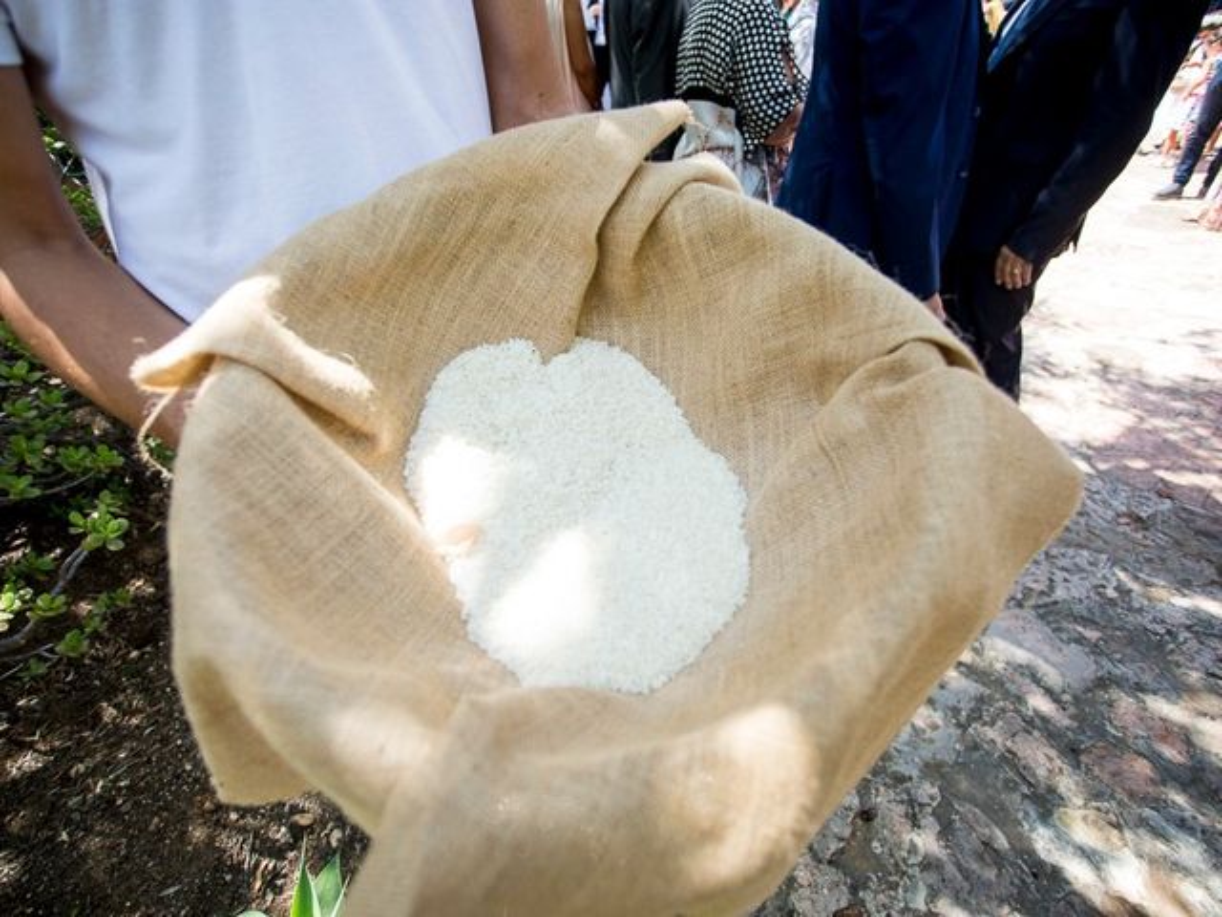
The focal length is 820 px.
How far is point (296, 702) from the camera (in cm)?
71.1
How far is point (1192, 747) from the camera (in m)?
1.728
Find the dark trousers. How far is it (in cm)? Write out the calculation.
Pixel: (988, 316)
Edges: (963, 253), (1016, 400)
Apparent size = √((1016 − 963)² + (400 − 253)²) = 156 px
Actual size ≈ 42.0 cm
Distance = focal length × actual size / apparent size = 820 × 42.0 / 156 = 220.8 cm
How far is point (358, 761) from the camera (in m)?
0.704
